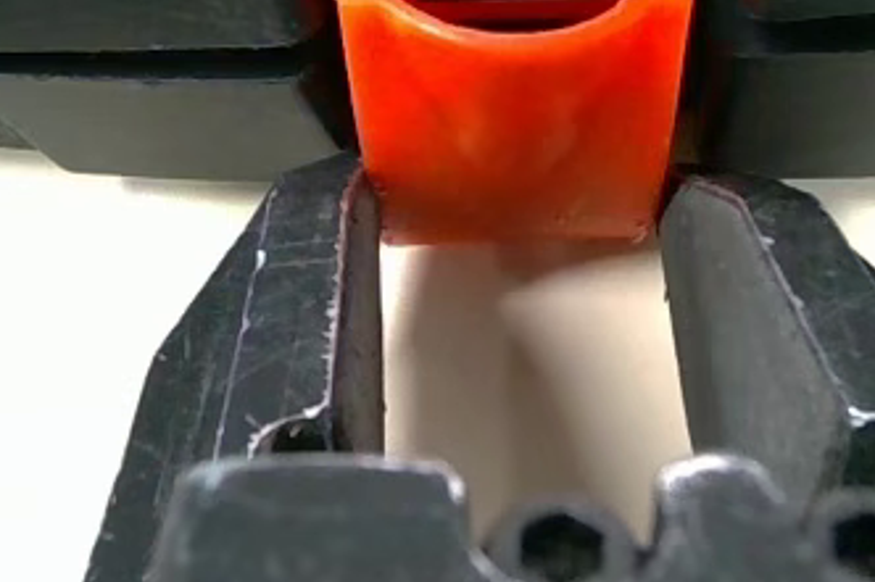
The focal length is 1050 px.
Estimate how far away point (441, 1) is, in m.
0.085
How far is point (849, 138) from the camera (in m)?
0.090
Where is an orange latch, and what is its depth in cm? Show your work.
Location: (515, 114)
Edges: (350, 66), (682, 61)
Apparent size = sqrt((682 - 350)^2 + (66 - 61)^2) = 332 px
Real size: about 2.7 cm
Distance from the camera = focal length * real size / apparent size = 1050 * 2.7 / 332 = 8.5 cm
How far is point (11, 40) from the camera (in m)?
0.092
